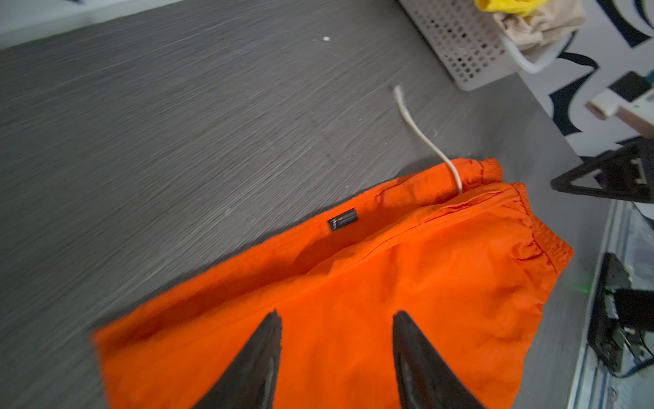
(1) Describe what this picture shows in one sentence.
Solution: An orange cloth garment with a white drawstring lies on a grey wood-grain surface in front of two dark gripper fingers, with a white perforated basket near the top right.
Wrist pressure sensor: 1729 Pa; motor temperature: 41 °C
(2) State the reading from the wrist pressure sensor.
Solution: 1729 Pa
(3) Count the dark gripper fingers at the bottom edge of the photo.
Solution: There are two dark gripper fingers at the bottom edge.
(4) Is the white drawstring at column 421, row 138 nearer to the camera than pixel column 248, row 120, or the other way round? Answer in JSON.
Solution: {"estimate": "pixel column 248, row 120"}
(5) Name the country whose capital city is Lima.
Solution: Lima is the capital city of Peru.
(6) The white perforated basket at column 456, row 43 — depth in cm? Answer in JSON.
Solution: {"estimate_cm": 36.2}
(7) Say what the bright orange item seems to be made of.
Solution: Fabric
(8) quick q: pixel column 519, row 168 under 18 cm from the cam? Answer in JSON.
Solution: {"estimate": false}
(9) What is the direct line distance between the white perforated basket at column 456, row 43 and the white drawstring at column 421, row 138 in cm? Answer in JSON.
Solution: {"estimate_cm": 15.8}
